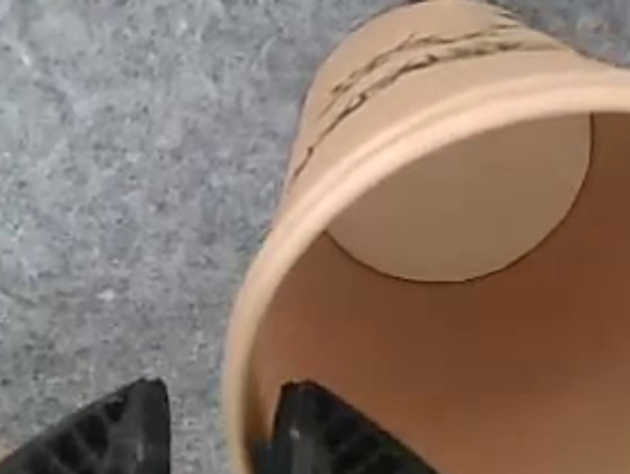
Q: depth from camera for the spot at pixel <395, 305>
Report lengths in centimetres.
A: Close to 19.4 cm.
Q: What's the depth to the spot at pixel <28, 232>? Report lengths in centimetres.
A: About 19.9 cm.
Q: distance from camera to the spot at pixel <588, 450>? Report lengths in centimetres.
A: Around 15.5 cm.
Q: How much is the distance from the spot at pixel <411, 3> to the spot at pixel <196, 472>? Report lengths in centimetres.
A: I'd say 10.9 cm.
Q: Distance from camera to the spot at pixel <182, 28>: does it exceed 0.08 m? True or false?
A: True
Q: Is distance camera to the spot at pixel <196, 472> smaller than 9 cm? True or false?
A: False
